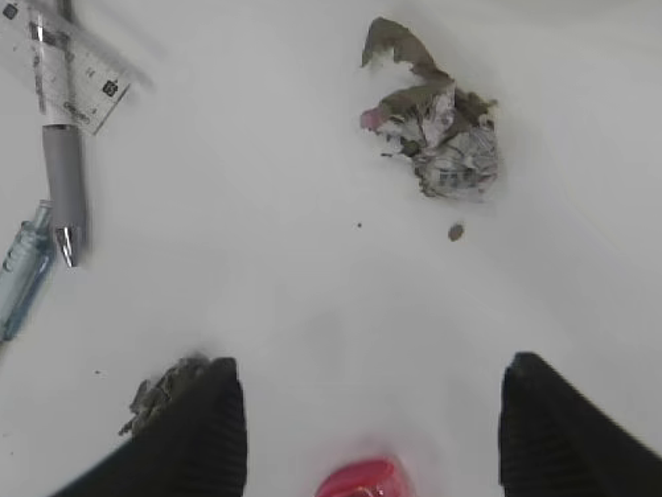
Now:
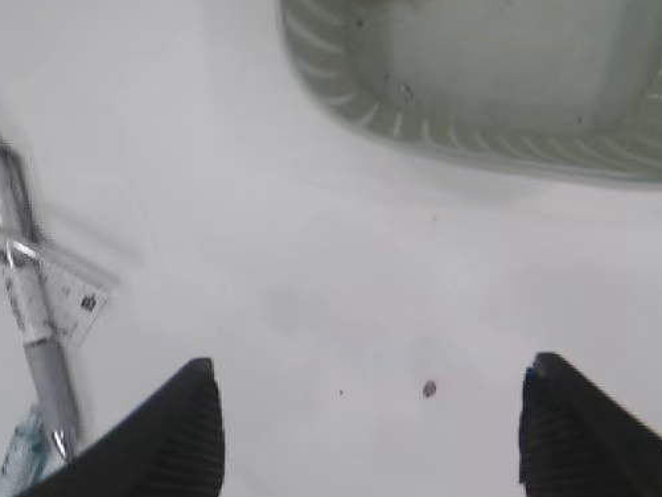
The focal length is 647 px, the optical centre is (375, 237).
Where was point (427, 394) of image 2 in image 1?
[453, 238]
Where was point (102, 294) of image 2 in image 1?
[124, 80]
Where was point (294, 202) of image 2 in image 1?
[333, 8]
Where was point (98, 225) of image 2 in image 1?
[132, 15]
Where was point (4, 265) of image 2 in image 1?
[34, 40]
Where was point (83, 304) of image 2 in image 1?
[105, 89]
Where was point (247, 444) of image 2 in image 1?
[254, 270]
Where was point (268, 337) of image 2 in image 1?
[290, 155]
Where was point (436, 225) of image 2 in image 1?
[485, 46]
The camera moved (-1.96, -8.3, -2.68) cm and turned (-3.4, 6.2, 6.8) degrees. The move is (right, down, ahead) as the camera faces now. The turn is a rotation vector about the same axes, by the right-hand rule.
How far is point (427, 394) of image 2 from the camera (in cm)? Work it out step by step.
Match in image 1: (453, 238)
Lens distortion: small
Without the rotation = (453, 238) rotated by (3.4, -6.2, -6.8) degrees = (380, 195)
Parallax in y = 195 − 394 = -199 px
Pixels from centre = 195 − 237 = -42 px
Depth = (focal length × move down − pixels from centre × move ahead) ÷ parallax = (647 × (-8.3) − (-42) × (-2.68)) ÷ (-199) = (-5370.1 − 112.56) ÷ (-199) = -5482.66 ÷ (-199) = 27.6 cm
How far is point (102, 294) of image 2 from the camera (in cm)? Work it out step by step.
Match in image 1: (124, 80)
Lens distortion: small
Without the rotation = (124, 80) rotated by (3.4, -6.2, -6.8) degrees = (14, 67)
Parallax in y = 67 − 294 = -227 px
Pixels from centre = 67 − 237 = -170 px
Depth = (focal length × move down − pixels from centre × move ahead) ÷ parallax = (647 × (-8.3) − (-170) × (-2.68)) ÷ (-227) = (-5370.1 − 455.6) ÷ (-227) = -5825.7 ÷ (-227) = 25.7 cm
